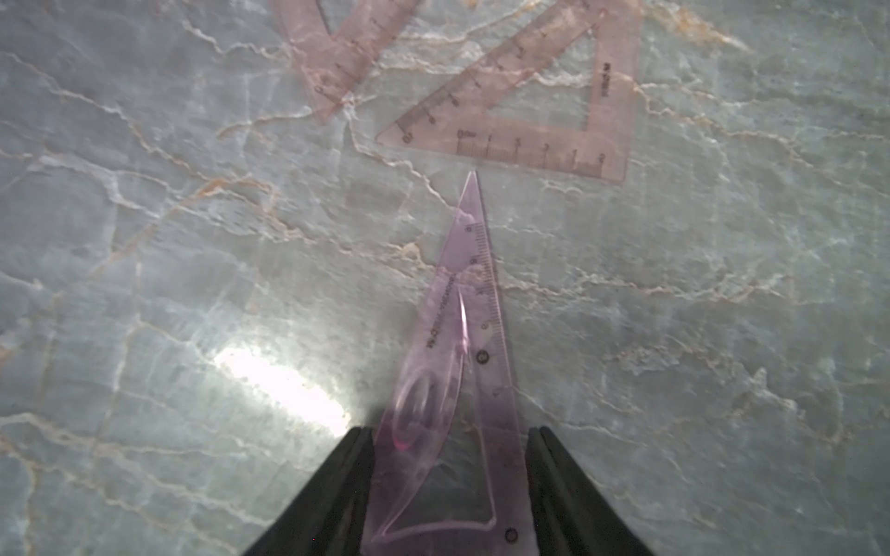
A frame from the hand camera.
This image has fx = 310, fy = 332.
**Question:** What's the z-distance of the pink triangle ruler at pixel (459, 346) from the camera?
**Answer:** The pink triangle ruler at pixel (459, 346) sits about 4.1 inches away.

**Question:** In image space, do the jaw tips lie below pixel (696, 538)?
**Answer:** No.

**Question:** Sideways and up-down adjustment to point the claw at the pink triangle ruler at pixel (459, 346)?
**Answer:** Translate 0.1 inches right and 0.8 inches up.

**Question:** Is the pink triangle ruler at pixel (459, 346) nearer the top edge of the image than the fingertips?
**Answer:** Yes.

